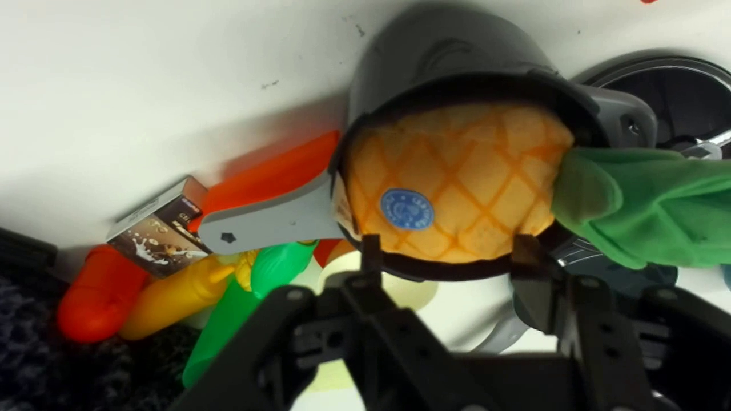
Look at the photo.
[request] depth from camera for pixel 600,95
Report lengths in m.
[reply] around 0.155 metres
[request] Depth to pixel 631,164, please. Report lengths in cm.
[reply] around 13.8 centimetres
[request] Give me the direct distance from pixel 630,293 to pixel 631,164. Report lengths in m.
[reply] around 0.214 metres
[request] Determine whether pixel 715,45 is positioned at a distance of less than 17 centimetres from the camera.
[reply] no
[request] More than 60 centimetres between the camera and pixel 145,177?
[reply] no
